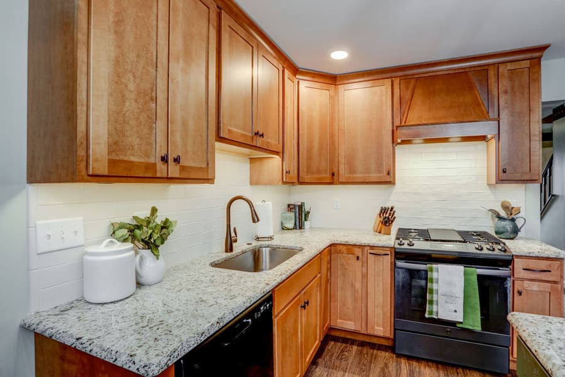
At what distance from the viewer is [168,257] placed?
165 centimetres

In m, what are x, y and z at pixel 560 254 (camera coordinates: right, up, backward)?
(1.89, -0.45, -2.00)

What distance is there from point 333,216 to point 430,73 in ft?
5.33

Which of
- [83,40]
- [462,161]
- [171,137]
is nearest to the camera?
[83,40]

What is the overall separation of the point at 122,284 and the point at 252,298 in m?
0.52

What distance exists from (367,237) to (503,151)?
1.30 m

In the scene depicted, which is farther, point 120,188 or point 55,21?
point 120,188

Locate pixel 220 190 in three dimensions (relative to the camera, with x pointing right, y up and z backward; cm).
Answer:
(-45, -2, -214)

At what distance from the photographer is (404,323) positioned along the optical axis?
228 cm

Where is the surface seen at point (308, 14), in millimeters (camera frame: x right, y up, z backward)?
(164, 1096, -1854)

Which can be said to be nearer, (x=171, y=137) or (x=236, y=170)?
(x=171, y=137)

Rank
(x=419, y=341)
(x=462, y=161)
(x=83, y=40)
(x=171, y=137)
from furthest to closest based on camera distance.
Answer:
(x=462, y=161)
(x=419, y=341)
(x=171, y=137)
(x=83, y=40)

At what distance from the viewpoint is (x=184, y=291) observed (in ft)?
4.22

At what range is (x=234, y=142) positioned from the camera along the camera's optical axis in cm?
179

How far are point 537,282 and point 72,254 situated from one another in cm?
279

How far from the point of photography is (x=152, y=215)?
144 cm

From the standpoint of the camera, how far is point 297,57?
2488mm

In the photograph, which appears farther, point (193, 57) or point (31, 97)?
point (193, 57)

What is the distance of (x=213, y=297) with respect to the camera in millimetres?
1211

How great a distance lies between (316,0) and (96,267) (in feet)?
5.80

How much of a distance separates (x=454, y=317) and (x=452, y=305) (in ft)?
0.29

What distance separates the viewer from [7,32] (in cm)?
103

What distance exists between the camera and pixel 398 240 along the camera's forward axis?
242 cm
